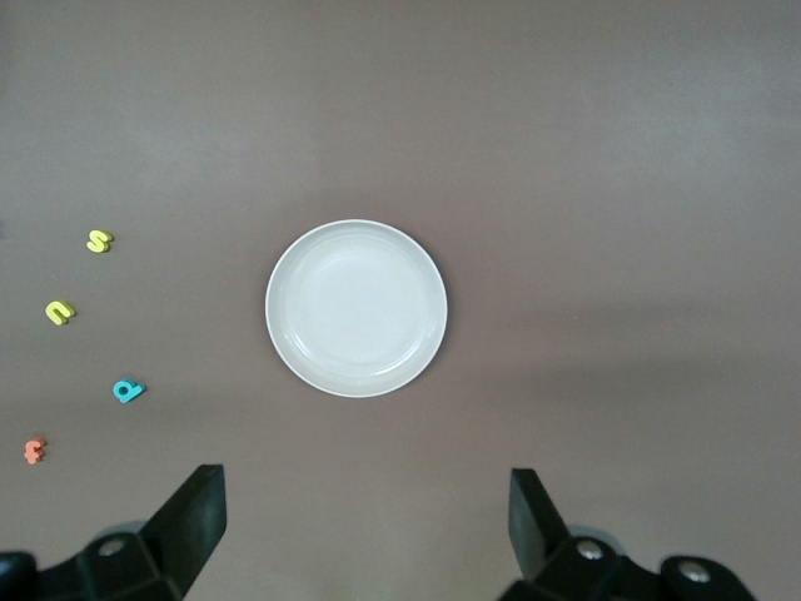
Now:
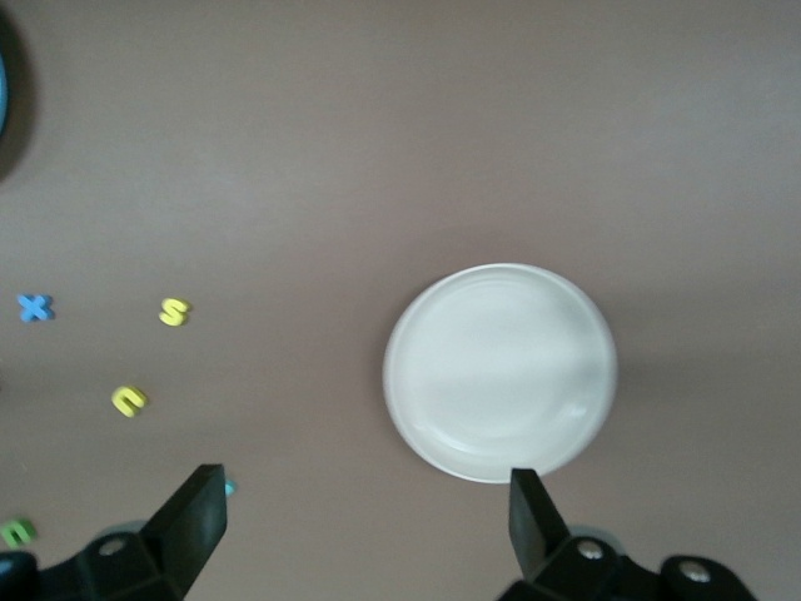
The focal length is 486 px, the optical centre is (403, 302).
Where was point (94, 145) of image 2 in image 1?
[34, 96]
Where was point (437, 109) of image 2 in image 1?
[319, 91]
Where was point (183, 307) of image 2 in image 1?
[106, 238]
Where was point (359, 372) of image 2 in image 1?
[249, 301]
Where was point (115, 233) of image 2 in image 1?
[51, 172]
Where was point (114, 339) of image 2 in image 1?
[49, 261]
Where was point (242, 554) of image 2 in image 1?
[149, 443]
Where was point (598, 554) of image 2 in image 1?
on the gripper
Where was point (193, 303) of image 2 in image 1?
[115, 235]
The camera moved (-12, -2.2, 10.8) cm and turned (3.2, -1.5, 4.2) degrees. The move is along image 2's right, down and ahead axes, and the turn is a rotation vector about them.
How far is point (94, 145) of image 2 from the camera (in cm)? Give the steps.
Match in image 1: (34, 96)
Lens distortion: small
Without the rotation = (34, 96) rotated by (-3.2, 1.5, -4.2) degrees = (48, 157)
Disparity in x = 48 − 94 = -46 px
Pixels from centre = 48 − 403 = -355 px
Depth = (focal length × move right − pixels from centre × move ahead) / disparity = (486 × (-12) − (-355) × 10.8) / (-46) = (-5832 − (-3834)) / (-46) = -1998 / (-46) = 43.4 cm
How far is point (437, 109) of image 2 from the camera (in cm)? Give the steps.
Match in image 1: (319, 91)
Lens distortion: small
Without the rotation = (319, 91) rotated by (-3.2, 1.5, -4.2) degrees = (320, 129)
Disparity in x = 320 − 437 = -117 px
Pixels from centre = 320 − 403 = -83 px
Depth = (focal length × move right − pixels from centre × move ahead) / disparity = (486 × (-12) − (-83) × 10.8) / (-117) = (-5832 − (-896.4)) / (-117) = -4935.6 / (-117) = 42.2 cm
